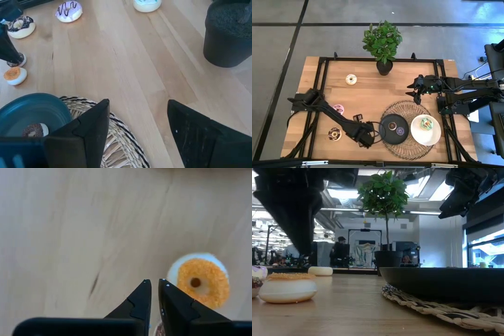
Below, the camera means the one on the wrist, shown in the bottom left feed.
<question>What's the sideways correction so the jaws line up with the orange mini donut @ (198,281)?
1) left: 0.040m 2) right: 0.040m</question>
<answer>2) right: 0.040m</answer>
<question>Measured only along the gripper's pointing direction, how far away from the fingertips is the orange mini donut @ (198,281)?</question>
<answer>0.016m</answer>
